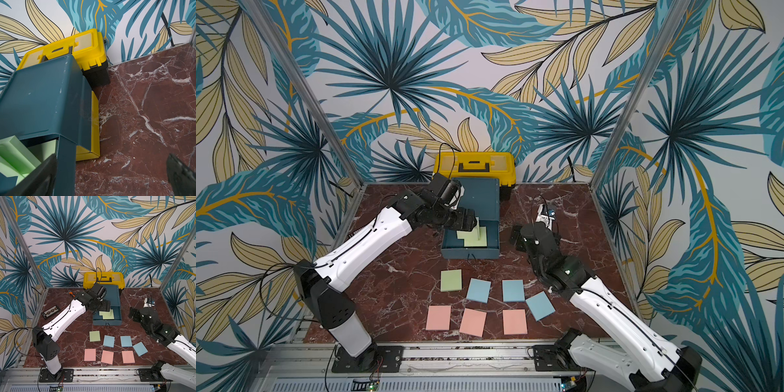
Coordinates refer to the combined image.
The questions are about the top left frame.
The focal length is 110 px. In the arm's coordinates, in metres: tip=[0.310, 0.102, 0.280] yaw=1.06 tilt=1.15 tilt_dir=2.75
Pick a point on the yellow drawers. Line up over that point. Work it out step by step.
Yellow drawers: pixel (95, 127)
Where the gripper would land: (136, 181)
Offset right in the picture ≈ -0.107 m
Offset up in the picture ≈ 0.128 m
Picture right, in the arm's axes = (cos(yaw), sin(yaw)) = (cos(1.06), sin(1.06)) = (0.489, 0.872)
Picture up, in the arm's axes = (-sin(yaw), cos(yaw)) = (-0.872, 0.489)
Move = offset right * picture right + offset up * picture up = -0.107 * (0.489, 0.872) + 0.128 * (-0.872, 0.489) = (-0.164, -0.031) m
Target = tip + move = (0.310, 0.102) + (-0.164, -0.031) = (0.146, 0.071) m
Distance to move = sqrt((-0.164)^2 + (-0.031)^2) = 0.167 m
Lined up to begin with (within 0.02 m)? 0.167 >= 0.02, so no
